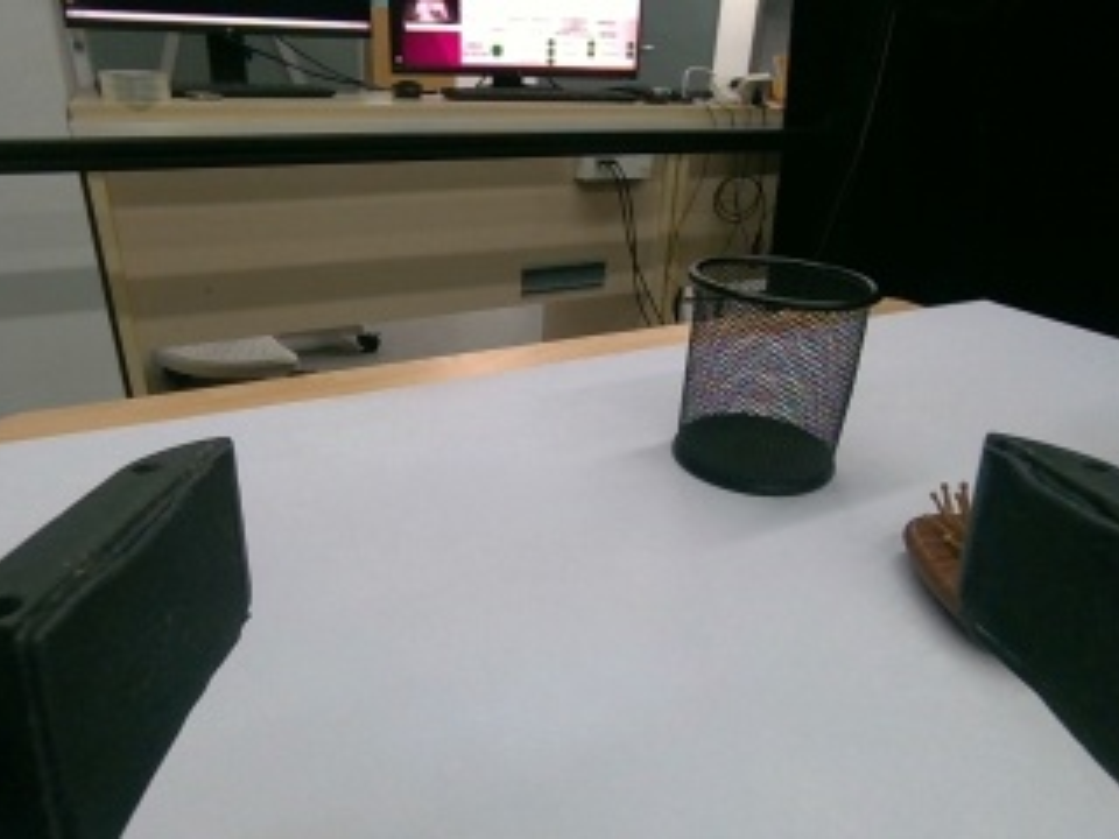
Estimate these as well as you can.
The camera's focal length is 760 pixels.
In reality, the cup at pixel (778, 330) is 7.8cm wide.
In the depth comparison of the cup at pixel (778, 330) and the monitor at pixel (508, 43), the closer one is the cup.
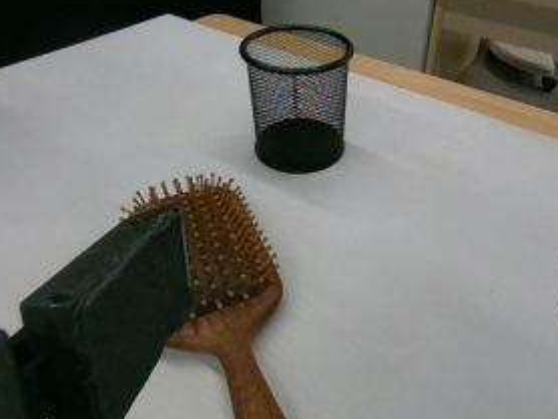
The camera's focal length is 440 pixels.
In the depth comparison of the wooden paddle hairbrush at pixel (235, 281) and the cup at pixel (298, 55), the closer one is the wooden paddle hairbrush.
